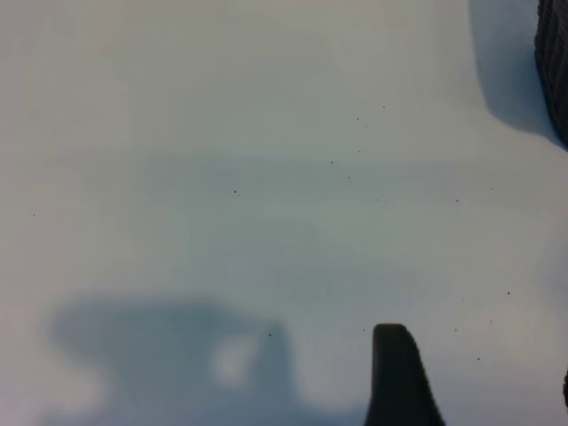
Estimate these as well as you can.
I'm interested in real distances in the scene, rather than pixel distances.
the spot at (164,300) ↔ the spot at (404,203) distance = 19.0 centimetres
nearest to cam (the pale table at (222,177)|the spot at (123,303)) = the spot at (123,303)
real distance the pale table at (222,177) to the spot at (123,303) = 11.6 centimetres
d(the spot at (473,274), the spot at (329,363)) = 12.3 centimetres
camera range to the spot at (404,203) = 35.5 centimetres
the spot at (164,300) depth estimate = 30.8 centimetres
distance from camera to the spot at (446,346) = 30.3 centimetres
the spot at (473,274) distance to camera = 33.0 centimetres
